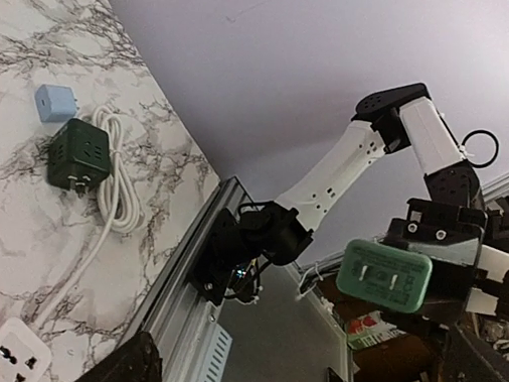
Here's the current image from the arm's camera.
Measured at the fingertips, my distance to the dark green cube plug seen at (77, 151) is 31.0 cm.
